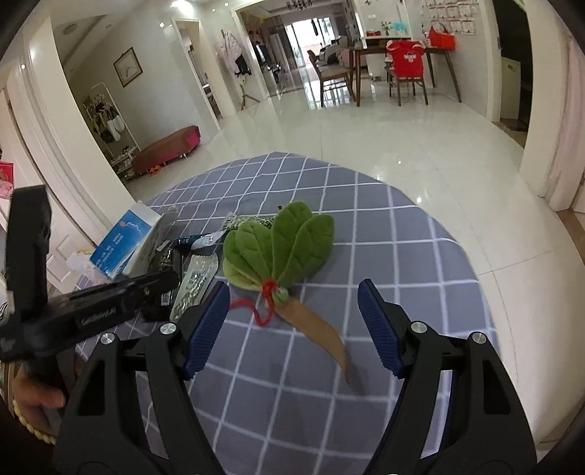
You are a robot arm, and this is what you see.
Q: what depth is pixel (194, 92) at
A: About 7.7ft.
Q: Pick the nearer of pixel (277, 119) and pixel (175, 179).
A: Pixel (175, 179).
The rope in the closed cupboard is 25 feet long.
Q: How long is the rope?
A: The rope is 25 feet long.
Q: Tell me the distance from the viewpoint to pixel (334, 182).
A: About 0.7ft.
Q: Which has more distance from the camera: pixel (233, 136) or the green leaf-shaped fan @ (282, 248)?
A: Pixel (233, 136).
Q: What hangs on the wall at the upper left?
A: A framed picture
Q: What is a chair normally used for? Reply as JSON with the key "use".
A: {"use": "sitting on"}
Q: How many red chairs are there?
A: There is one red chair.
